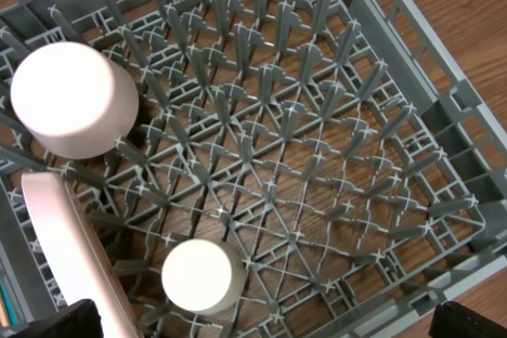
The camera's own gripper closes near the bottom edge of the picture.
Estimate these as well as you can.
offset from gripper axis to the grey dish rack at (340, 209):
7.8 cm to the right / 10.2 cm down
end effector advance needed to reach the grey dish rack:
26.7 cm
